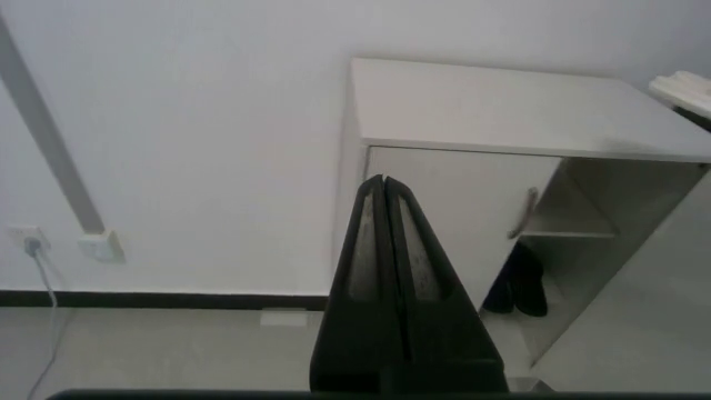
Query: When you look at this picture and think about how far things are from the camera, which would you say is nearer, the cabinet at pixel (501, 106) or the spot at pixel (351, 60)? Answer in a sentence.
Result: The nearer one is the cabinet at pixel (501, 106).
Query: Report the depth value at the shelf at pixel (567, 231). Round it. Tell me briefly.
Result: Approximately 67cm.
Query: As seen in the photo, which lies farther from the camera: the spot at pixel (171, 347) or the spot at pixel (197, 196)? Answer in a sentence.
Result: I think the spot at pixel (171, 347).
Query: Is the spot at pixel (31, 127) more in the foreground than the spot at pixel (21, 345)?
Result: Yep.
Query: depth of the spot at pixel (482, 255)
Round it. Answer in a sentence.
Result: I'd estimate 56cm.
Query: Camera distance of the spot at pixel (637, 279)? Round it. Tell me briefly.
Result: Depth: 63cm.
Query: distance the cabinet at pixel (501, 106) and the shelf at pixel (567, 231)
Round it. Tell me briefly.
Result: 31cm
